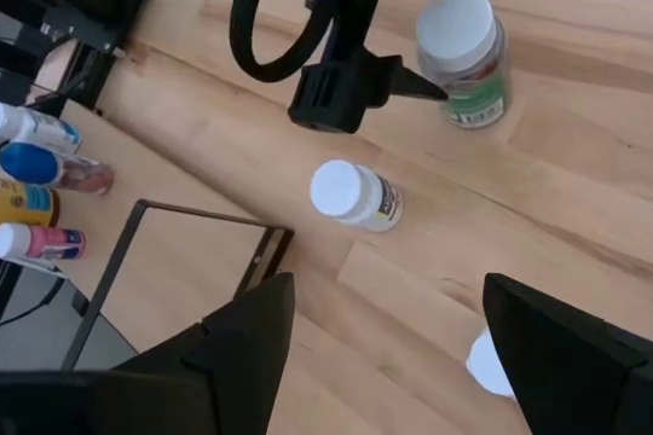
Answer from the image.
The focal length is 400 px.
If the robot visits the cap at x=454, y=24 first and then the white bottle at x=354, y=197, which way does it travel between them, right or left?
left

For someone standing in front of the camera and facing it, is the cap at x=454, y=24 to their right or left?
left

